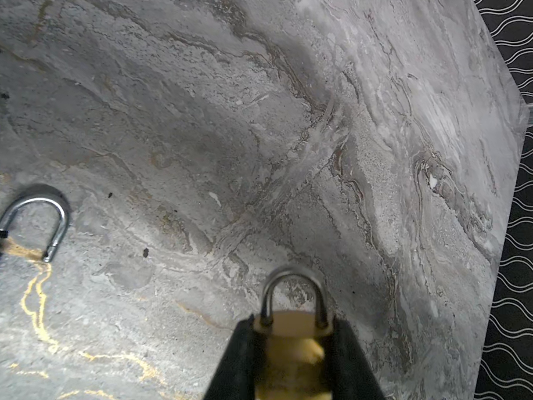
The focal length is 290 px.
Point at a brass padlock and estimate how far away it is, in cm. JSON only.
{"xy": [292, 377], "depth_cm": 7.0}
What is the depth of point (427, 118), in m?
0.424
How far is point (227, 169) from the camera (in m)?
0.248
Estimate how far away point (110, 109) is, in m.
0.199
